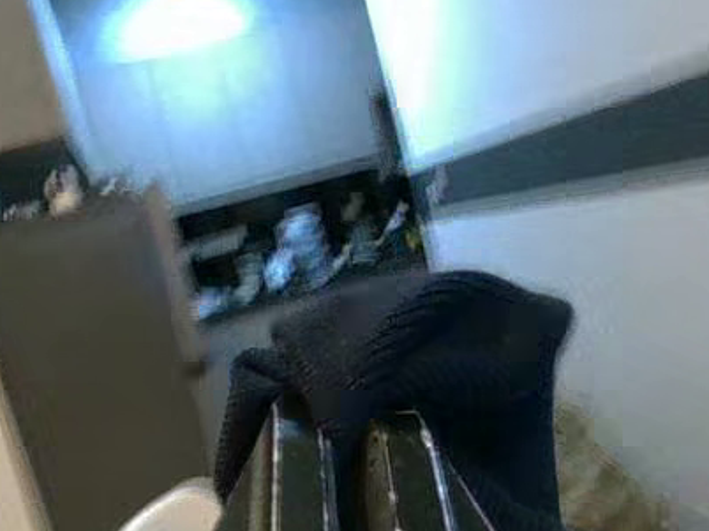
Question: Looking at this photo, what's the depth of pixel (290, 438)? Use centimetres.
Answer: 8.7

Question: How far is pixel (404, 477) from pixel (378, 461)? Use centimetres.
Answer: 0.5

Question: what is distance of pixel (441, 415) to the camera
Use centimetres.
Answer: 10.3

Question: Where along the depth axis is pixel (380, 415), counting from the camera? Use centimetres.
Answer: 9.6

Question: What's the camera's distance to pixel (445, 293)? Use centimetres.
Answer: 11.3

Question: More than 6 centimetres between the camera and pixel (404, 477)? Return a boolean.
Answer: true

